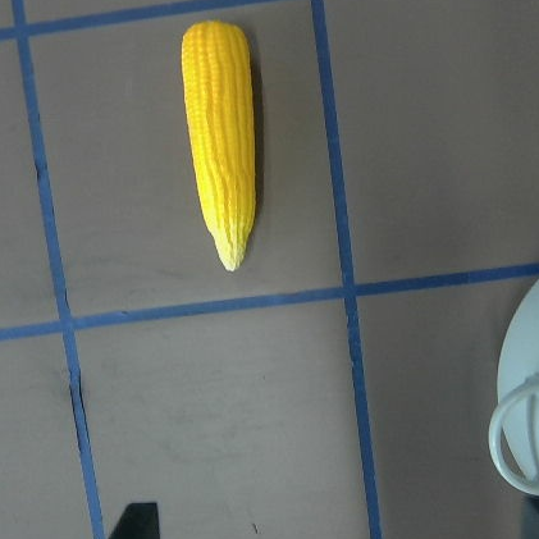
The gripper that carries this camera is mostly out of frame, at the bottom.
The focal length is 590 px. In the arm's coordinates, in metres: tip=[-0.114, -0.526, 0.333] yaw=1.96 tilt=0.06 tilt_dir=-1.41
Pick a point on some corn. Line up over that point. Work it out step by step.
Corn: pixel (215, 62)
Going straight down, the gripper lands at: (325, 331)
Offset right in the picture ≈ -0.078 m
Offset up in the picture ≈ 0.204 m
Picture right, in the arm's axes = (cos(yaw), sin(yaw)) = (cos(1.96), sin(1.96)) = (-0.379, 0.925)
Picture up, in the arm's axes = (-sin(yaw), cos(yaw)) = (-0.925, -0.379)
Move = offset right * picture right + offset up * picture up = -0.078 * (-0.379, 0.925) + 0.204 * (-0.925, -0.379) = (-0.159, -0.149) m
Target = tip + move = (-0.114, -0.526) + (-0.159, -0.149) = (-0.273, -0.675) m
Distance to move = sqrt((-0.159)^2 + (-0.149)^2) = 0.218 m
Lined up already (within 0.02 m)? 0.218 >= 0.02, so no
